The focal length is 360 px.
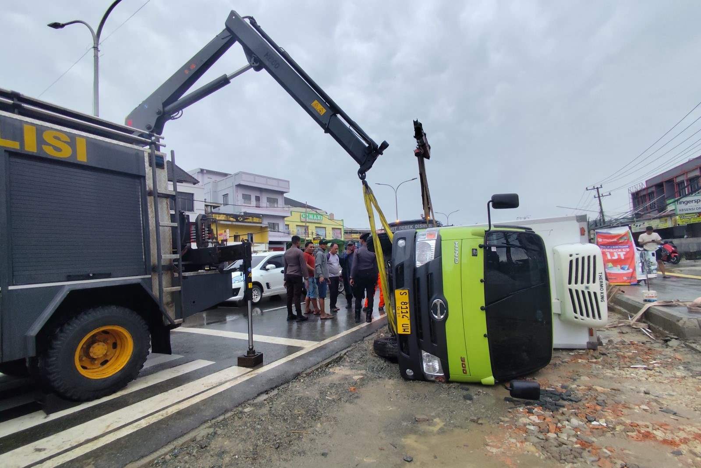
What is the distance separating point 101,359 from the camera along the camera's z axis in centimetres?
387

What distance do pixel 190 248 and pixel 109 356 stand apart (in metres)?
1.68

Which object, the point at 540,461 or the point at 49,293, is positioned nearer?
the point at 540,461

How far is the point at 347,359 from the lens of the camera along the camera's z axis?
4.90 m

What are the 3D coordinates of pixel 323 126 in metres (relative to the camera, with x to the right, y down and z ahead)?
(-0.44, -1.73, 5.77)

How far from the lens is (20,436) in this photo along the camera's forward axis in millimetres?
3002

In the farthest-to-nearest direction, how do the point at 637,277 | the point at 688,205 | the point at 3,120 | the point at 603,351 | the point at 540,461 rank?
1. the point at 688,205
2. the point at 637,277
3. the point at 603,351
4. the point at 3,120
5. the point at 540,461

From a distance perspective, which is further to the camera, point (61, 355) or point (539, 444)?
point (61, 355)

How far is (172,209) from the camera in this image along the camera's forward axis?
4711 mm

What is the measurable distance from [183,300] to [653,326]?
725 centimetres

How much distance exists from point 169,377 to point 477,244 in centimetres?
391

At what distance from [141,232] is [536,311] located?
4.51 m

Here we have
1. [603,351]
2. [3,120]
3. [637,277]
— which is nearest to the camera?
[3,120]

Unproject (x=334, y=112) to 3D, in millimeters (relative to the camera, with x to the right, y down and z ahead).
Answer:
(-259, -1965, 5777)

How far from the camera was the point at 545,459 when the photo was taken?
2430 mm

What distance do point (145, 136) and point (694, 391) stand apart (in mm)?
6618

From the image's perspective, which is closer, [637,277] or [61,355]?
[61,355]

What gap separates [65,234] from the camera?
11.7ft

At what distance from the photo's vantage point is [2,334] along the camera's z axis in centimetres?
308

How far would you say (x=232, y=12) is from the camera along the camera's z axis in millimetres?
6082

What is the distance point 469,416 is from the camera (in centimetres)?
309

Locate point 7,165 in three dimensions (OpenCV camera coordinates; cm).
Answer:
(-310, -62, 323)

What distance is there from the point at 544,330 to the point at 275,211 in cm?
3882
